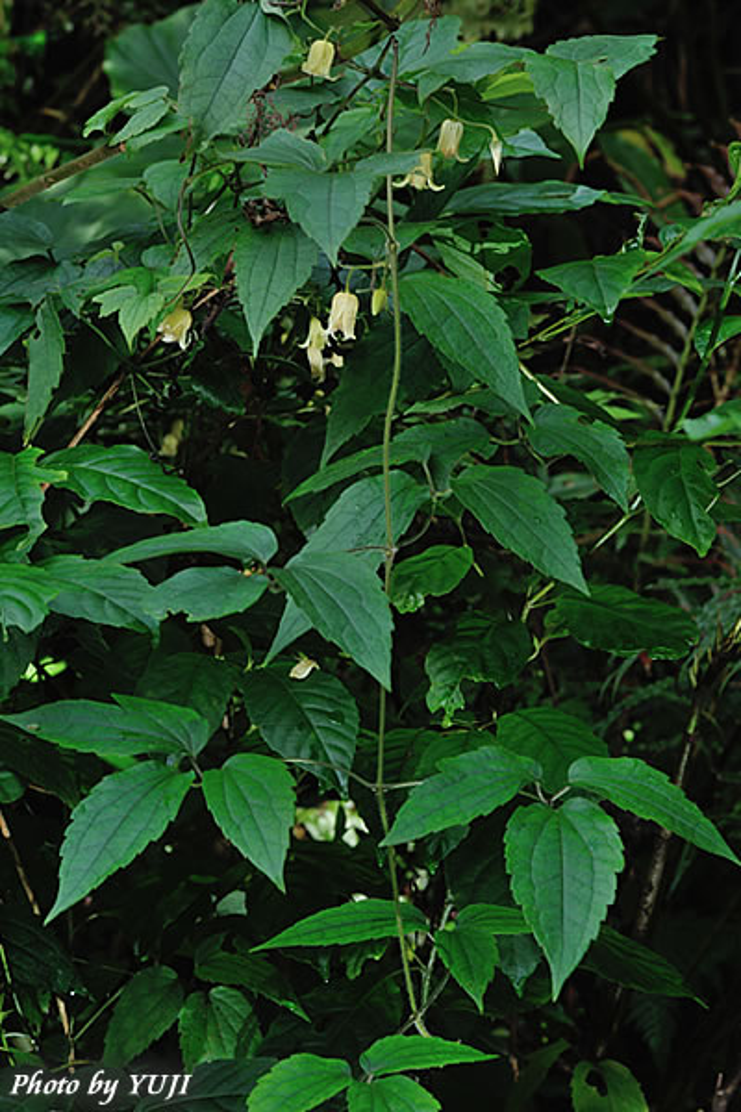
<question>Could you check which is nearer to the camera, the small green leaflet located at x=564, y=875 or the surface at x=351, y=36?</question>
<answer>the small green leaflet located at x=564, y=875</answer>
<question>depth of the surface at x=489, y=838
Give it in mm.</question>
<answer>approx. 799 millimetres</answer>
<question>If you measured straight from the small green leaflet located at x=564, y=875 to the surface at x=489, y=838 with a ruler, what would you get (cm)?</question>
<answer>approx. 14.6 centimetres</answer>
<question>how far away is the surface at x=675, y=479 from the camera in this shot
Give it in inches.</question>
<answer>approx. 31.8 inches</answer>
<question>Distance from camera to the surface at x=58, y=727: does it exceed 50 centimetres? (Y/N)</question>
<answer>Y</answer>
